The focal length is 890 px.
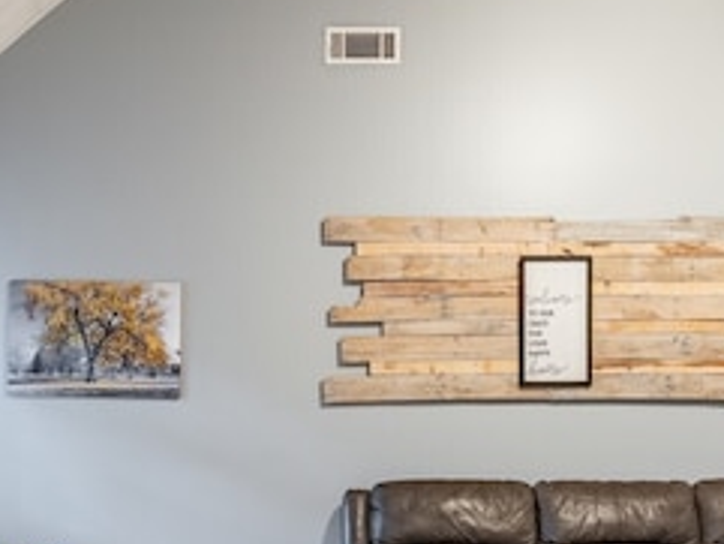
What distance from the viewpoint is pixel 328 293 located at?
477 cm

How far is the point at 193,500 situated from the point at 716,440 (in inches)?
110

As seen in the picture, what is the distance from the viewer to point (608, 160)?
4.87 metres

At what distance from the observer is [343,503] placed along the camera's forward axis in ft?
14.9

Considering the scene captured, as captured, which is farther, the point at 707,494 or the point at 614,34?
the point at 614,34

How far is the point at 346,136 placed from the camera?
4911 mm

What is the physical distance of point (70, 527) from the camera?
4581 mm

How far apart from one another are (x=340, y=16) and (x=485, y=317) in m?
1.77

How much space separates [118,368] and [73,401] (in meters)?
0.30

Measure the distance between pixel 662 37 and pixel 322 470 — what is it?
9.61 feet

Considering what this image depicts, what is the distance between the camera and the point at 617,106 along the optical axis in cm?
491

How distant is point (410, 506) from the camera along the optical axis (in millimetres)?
4182

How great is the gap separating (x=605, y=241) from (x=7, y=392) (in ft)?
10.7

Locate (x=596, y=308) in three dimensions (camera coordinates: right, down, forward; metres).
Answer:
(1.24, 0.21, 4.68)

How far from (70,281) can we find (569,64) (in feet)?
9.48

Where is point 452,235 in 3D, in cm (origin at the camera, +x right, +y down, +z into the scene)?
(48, -17, 476)

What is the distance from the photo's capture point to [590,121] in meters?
4.90

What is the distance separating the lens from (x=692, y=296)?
15.4 feet

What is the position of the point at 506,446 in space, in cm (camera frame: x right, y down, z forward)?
(77, 93, 462)
